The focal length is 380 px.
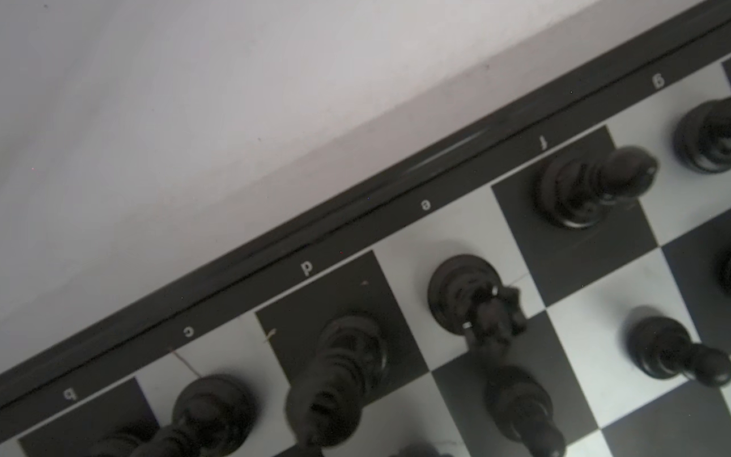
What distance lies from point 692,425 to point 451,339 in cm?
7.3

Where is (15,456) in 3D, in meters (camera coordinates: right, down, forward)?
(-0.093, 0.058, 0.114)

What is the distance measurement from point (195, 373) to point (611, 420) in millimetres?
115

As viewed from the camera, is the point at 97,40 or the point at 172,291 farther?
the point at 97,40

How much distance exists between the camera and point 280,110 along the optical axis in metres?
0.130

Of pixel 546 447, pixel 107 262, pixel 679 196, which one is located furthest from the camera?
pixel 107 262

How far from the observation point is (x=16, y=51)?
0.140 meters

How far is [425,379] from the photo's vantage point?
0.330 feet

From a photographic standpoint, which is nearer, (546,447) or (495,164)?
(546,447)

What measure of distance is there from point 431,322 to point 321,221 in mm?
39

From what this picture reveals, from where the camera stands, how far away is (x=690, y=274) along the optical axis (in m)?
0.093

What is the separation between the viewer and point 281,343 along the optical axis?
106 millimetres

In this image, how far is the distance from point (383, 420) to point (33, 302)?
0.385 feet

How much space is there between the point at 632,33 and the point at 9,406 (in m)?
0.209

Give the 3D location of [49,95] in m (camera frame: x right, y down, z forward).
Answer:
(-0.096, -0.037, 0.138)

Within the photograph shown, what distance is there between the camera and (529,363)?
0.097 meters

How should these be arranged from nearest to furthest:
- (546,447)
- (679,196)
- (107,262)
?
(546,447), (679,196), (107,262)

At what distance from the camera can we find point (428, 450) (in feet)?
0.326

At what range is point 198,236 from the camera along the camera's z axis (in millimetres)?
131

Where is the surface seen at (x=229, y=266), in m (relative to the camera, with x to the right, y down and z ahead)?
(-0.035, 0.010, 0.107)

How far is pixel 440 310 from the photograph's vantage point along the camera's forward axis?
0.093 meters

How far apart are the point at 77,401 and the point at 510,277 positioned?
0.121m
